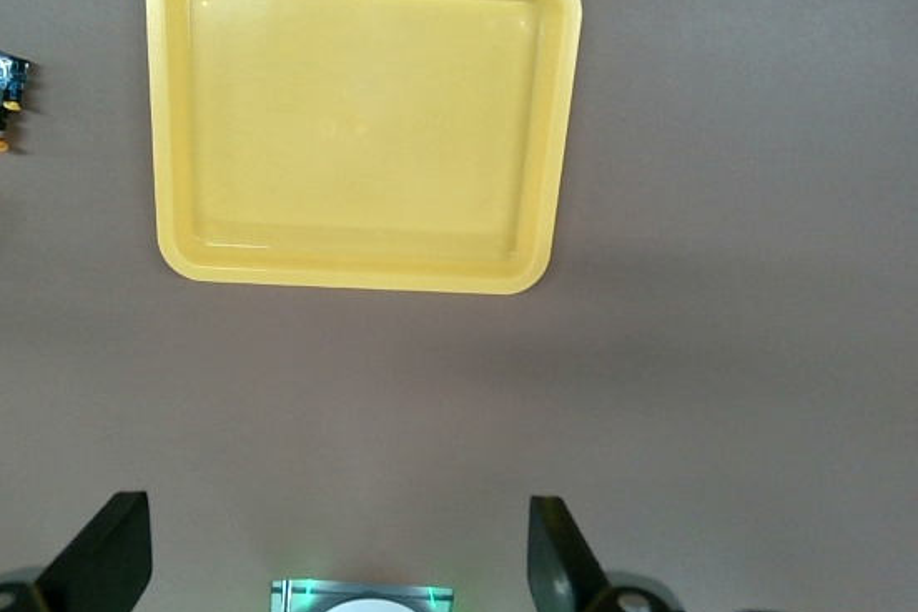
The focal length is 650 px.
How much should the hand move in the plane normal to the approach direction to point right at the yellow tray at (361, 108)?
left: 0.9 cm, then up: 15.6 cm

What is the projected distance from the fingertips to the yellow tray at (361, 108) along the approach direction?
39.4 cm

